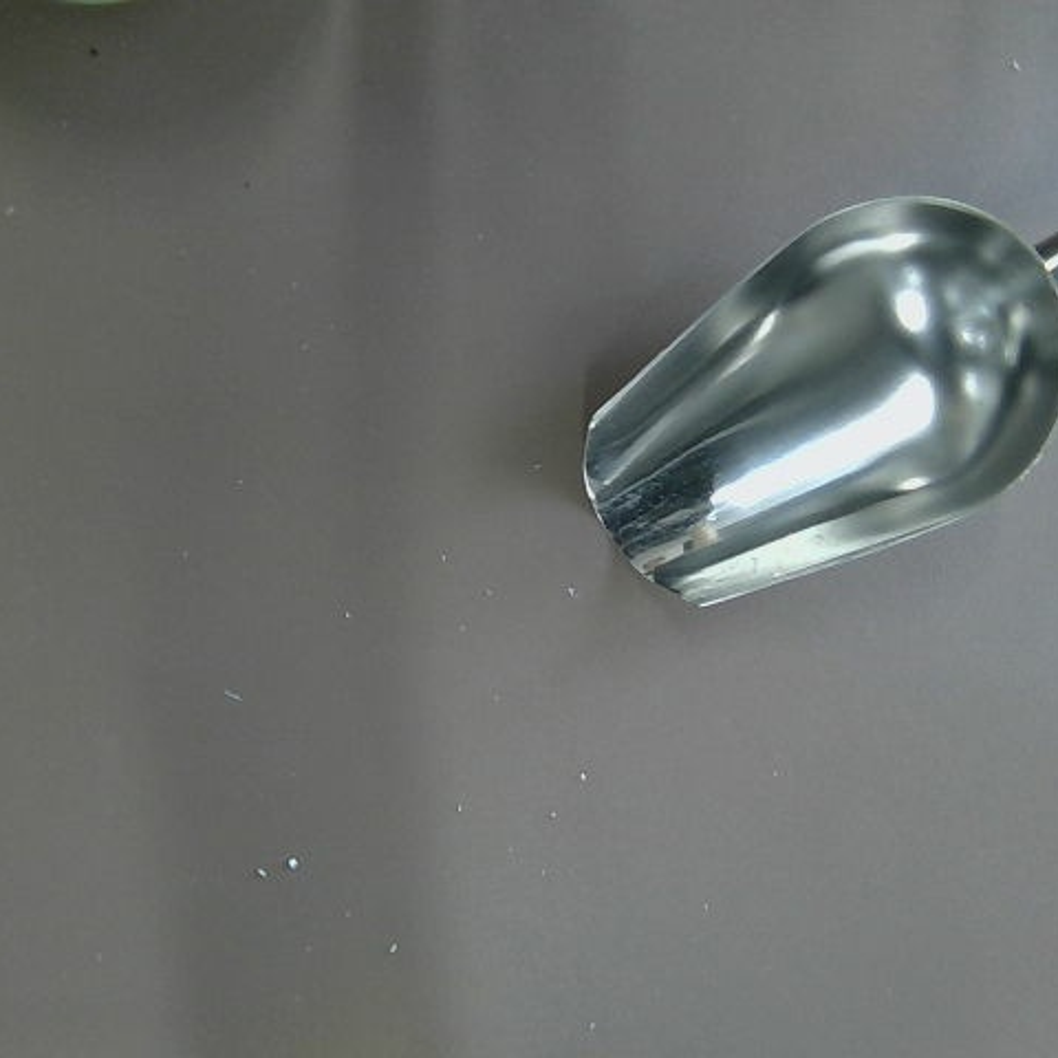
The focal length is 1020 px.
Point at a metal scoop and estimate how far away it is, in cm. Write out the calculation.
Pixel: (829, 395)
Edges: (835, 212), (1030, 465)
Size in pixels = √((1030 − 835)² + (465 − 212)²) = 319 px
Actual size ≈ 9.5 cm
Depth = focal length × actual size / size in pixels = 1020 × 9.5 / 319 = 30.4 cm
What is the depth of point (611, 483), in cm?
32.8
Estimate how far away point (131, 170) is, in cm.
33.2
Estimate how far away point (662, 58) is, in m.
0.33
